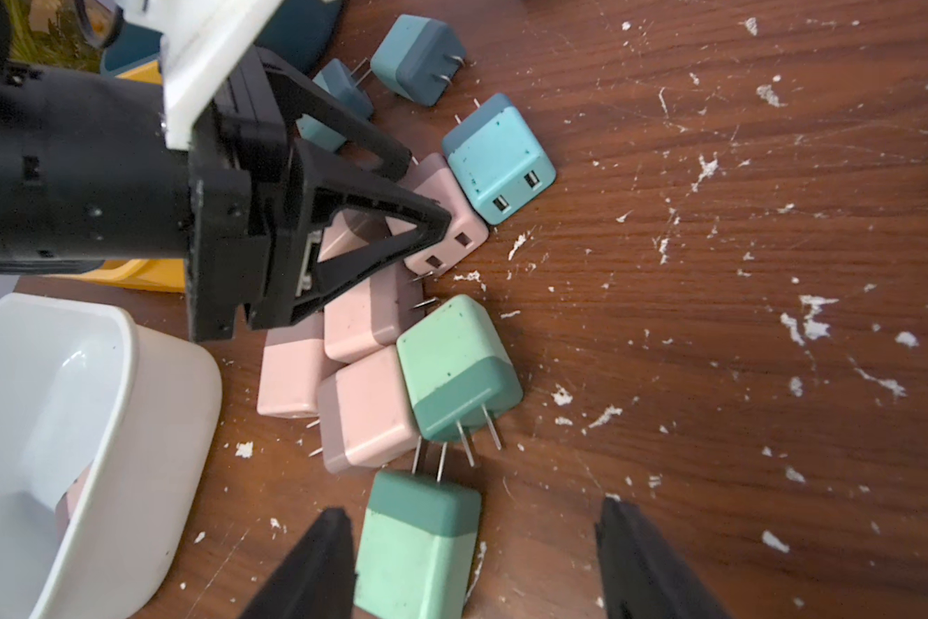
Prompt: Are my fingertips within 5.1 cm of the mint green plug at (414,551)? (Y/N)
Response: N

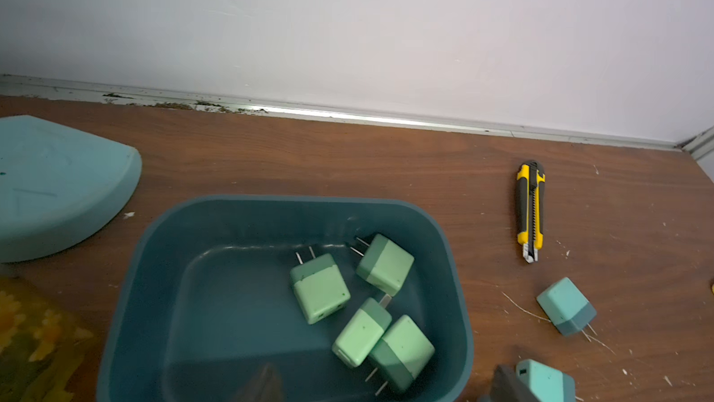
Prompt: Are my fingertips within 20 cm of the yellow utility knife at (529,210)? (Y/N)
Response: N

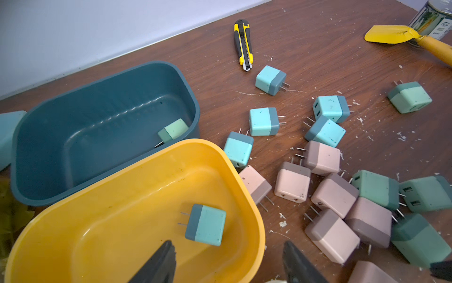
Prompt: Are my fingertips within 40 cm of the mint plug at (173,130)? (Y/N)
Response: Y

